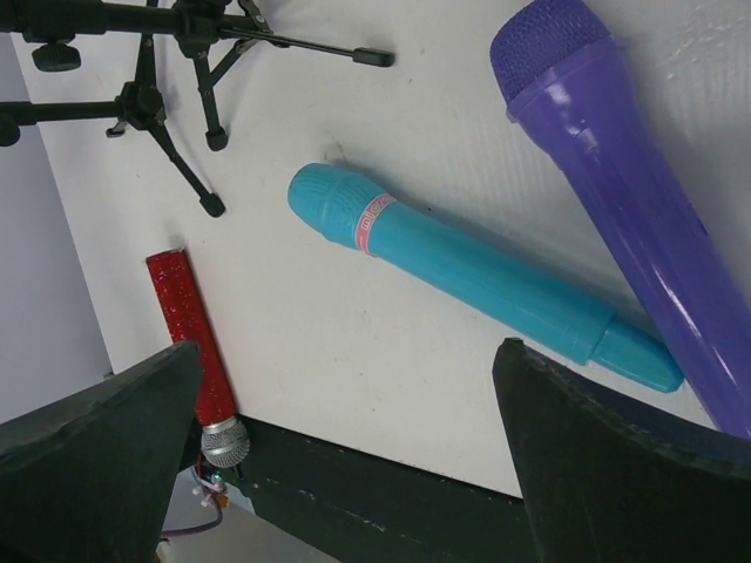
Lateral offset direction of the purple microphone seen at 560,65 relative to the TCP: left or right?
Right.

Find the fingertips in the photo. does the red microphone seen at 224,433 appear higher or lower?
Lower.

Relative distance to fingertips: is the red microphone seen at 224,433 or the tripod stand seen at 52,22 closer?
The tripod stand.

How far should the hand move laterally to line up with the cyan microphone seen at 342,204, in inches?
Left 0.2 inches.

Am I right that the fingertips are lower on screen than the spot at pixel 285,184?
Yes.

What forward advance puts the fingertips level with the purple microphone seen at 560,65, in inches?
~4.0 inches.

